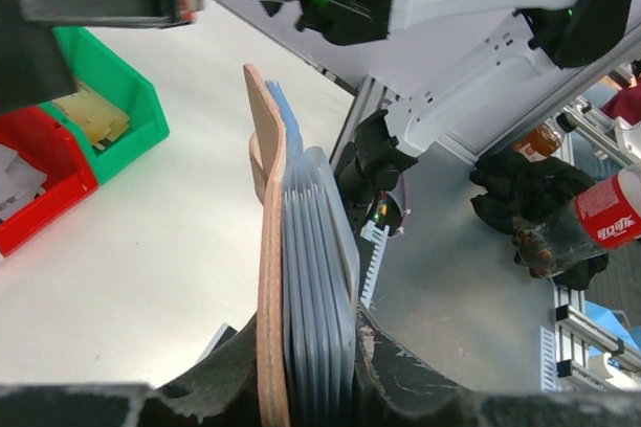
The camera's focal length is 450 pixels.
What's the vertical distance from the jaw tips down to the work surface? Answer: 0.37 m
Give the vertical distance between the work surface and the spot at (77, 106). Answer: 0.02 m
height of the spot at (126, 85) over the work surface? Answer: 0.05 m
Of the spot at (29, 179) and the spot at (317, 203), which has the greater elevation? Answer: the spot at (317, 203)
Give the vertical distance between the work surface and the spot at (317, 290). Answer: 0.42 m
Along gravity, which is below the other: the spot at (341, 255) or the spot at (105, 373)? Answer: the spot at (105, 373)
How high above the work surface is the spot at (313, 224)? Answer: 0.42 m
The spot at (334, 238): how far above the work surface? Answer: 0.42 m
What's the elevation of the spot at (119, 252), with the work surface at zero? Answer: 0.00 m
